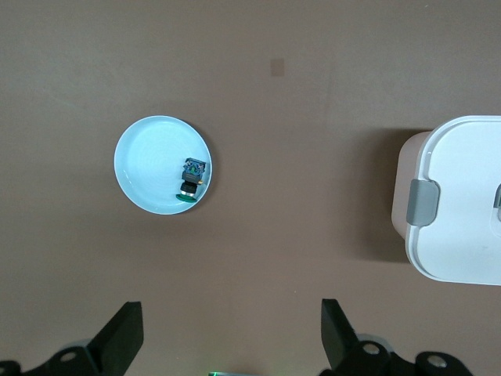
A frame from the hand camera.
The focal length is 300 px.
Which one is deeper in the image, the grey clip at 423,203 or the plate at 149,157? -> plate
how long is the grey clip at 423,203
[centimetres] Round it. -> 6
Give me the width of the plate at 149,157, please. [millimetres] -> 187
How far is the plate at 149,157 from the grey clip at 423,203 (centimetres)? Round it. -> 47
